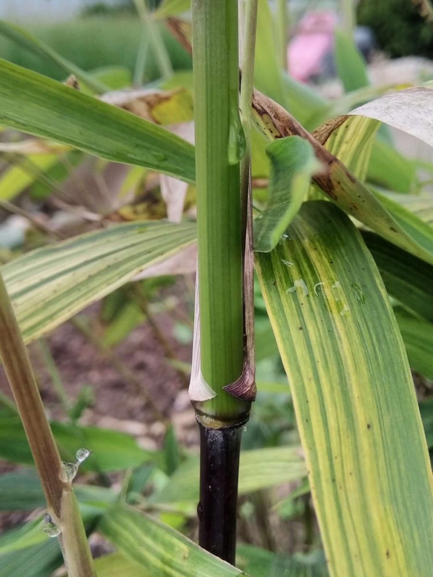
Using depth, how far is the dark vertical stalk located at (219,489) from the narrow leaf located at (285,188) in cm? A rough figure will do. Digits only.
7
